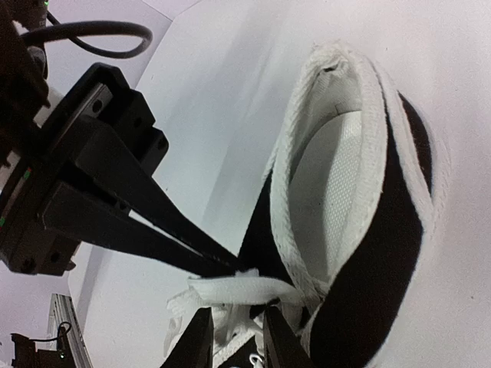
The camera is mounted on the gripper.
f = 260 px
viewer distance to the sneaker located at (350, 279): 6.8 centimeters
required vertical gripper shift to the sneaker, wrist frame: up 3.4 centimeters
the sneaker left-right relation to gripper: right
